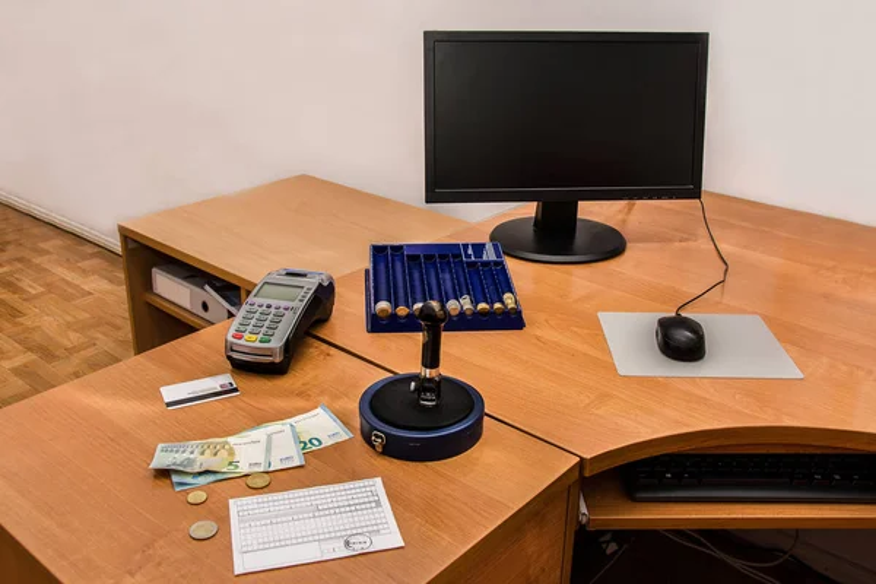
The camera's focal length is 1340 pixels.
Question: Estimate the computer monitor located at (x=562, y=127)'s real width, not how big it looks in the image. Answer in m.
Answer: around 0.42 m

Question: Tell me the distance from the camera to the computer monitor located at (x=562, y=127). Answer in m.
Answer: around 2.04 m

